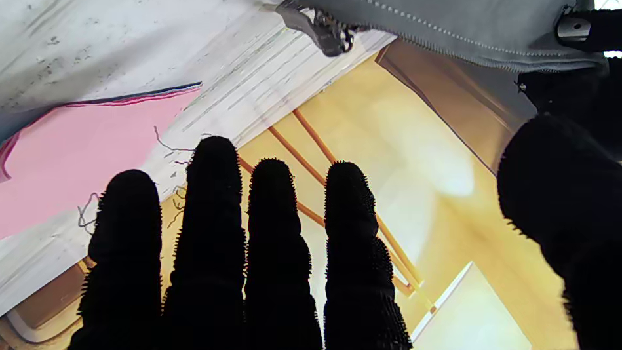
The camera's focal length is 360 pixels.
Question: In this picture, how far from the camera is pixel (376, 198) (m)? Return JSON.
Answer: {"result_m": 0.630}

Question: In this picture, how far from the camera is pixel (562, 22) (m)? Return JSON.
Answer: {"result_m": 0.210}

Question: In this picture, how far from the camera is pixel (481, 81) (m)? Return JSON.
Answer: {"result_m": 0.841}

